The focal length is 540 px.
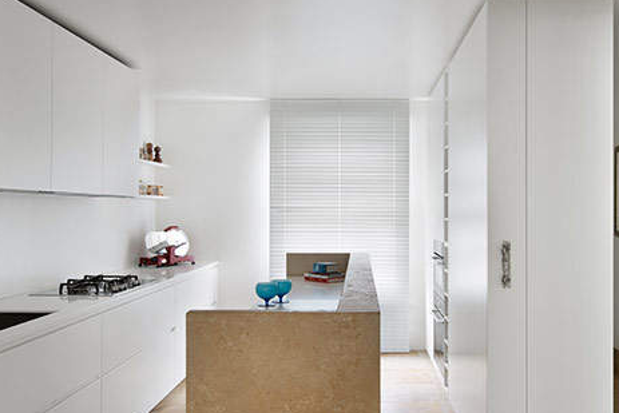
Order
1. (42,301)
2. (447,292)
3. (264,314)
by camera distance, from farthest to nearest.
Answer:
(447,292) > (42,301) > (264,314)

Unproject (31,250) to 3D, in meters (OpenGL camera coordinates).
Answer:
(-1.65, -0.26, -3.34)

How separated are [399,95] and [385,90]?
0.89 ft

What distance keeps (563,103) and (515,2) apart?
55 centimetres

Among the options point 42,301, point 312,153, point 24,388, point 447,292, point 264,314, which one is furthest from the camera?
point 312,153

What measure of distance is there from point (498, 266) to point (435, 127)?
233 cm

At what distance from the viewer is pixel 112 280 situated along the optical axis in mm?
3542

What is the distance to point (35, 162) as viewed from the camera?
2912 mm

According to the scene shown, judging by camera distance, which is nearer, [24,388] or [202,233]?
[24,388]

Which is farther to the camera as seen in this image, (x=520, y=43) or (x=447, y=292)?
(x=447, y=292)

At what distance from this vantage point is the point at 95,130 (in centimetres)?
357

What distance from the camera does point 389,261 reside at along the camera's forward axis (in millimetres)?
5263

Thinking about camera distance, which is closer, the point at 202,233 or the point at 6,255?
the point at 6,255

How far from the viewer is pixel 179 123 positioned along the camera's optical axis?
5.52 m

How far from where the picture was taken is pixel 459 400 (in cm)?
342

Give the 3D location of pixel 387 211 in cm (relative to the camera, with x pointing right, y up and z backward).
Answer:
(77, -5, -529)

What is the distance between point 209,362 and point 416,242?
3.70 meters

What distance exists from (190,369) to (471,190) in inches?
71.9

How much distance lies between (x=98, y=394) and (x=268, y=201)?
9.18 feet

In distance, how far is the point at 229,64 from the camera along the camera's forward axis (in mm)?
4116

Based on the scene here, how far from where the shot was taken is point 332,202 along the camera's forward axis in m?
5.34

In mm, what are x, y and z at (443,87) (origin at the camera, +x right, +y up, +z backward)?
(1045, 927, -4175)

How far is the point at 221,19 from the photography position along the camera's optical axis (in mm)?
3122
